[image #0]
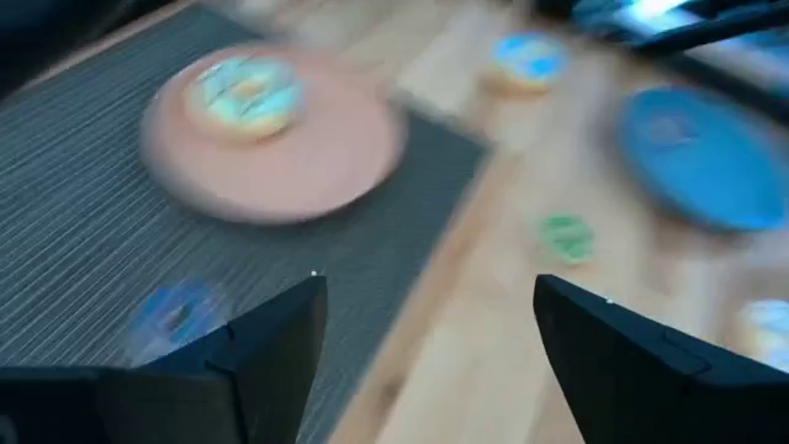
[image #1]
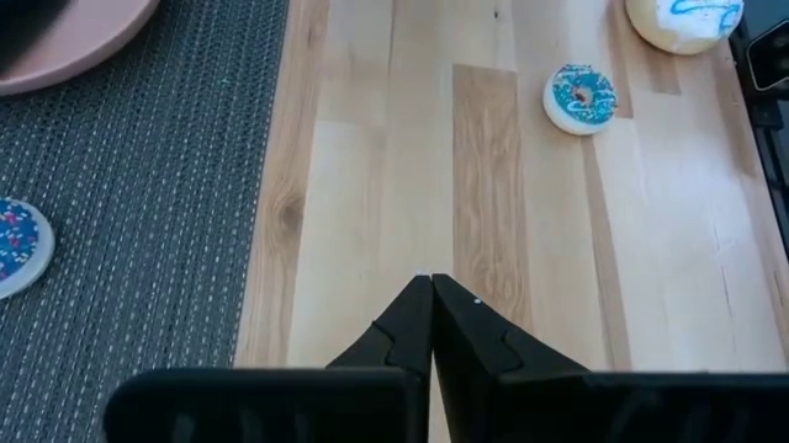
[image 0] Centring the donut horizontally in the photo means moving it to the right.
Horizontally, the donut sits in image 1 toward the right.
